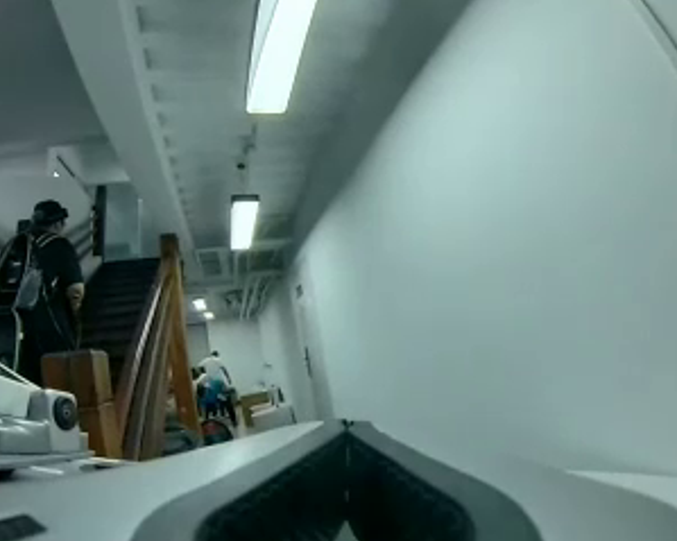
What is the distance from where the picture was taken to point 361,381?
2.380m

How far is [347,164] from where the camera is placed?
216.1 cm

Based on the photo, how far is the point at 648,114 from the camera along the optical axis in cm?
53.0

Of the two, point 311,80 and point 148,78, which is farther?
point 311,80

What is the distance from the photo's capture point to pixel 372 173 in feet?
6.065

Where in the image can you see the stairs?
(114, 308)

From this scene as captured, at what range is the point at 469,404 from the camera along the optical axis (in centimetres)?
124.6

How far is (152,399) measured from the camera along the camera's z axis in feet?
5.824

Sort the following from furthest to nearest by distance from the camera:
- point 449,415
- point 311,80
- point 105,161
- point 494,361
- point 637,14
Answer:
1. point 105,161
2. point 311,80
3. point 449,415
4. point 494,361
5. point 637,14

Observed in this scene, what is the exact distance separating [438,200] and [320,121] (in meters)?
1.256

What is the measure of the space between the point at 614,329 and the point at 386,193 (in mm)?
1261

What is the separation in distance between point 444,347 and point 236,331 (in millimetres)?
5255

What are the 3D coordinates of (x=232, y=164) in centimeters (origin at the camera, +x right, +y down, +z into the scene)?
(-82.0, -81.3, 251.6)

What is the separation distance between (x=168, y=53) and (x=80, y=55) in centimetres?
45.7

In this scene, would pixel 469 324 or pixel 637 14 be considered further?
pixel 469 324

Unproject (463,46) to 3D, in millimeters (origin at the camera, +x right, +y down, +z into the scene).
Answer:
(436, -797, 1041)

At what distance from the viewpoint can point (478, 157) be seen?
106.7cm

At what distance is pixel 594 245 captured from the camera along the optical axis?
712 mm
